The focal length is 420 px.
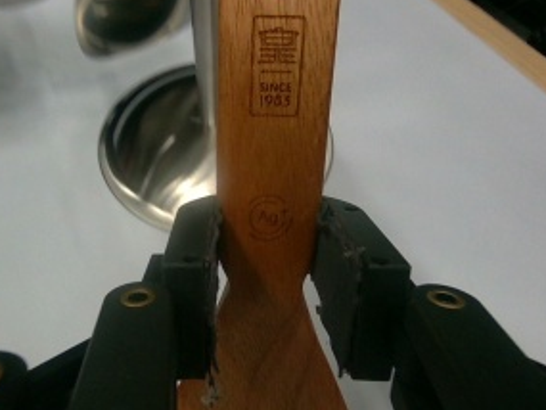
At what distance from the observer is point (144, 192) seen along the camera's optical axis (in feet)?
0.771

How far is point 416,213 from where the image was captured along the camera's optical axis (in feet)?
0.818

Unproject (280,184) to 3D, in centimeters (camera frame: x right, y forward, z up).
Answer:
(0.1, 8.7, 0.4)

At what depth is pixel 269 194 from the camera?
0.285 feet

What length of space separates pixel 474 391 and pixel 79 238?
0.212 metres

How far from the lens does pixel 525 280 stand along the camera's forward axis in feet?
0.760

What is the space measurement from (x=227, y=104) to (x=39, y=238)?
7.26 inches

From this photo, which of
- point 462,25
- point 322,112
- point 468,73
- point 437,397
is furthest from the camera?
point 462,25

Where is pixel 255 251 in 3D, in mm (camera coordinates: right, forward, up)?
(-4, 89, -10)

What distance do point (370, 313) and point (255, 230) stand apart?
0.028m

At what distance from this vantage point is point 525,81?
322mm

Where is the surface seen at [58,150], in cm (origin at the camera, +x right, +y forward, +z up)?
(-13.6, 25.2, 3.5)

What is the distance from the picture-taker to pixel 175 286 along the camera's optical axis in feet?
0.233

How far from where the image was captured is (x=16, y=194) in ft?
0.757

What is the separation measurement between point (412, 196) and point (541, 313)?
3.37 inches

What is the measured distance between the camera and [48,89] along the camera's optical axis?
0.924ft

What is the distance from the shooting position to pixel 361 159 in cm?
26.8

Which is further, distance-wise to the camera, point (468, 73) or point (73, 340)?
point (468, 73)

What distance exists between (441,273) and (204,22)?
0.571 feet

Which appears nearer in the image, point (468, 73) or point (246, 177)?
point (246, 177)

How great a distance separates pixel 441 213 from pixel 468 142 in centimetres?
6.3

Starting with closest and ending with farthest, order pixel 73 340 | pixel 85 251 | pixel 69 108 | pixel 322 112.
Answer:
pixel 322 112 → pixel 73 340 → pixel 85 251 → pixel 69 108
